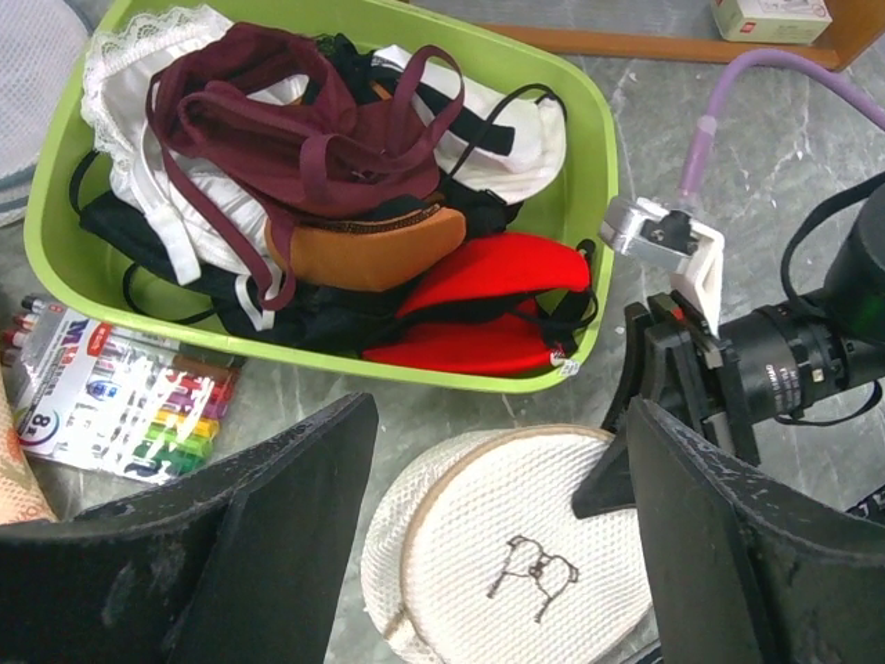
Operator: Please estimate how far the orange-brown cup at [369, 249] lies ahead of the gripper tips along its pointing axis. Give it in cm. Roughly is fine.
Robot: approx. 17 cm
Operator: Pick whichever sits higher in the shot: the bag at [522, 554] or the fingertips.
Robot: the fingertips
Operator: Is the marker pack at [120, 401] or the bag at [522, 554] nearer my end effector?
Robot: the bag
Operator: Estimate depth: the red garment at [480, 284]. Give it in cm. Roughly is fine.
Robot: approx. 37 cm
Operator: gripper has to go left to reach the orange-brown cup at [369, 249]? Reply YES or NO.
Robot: YES
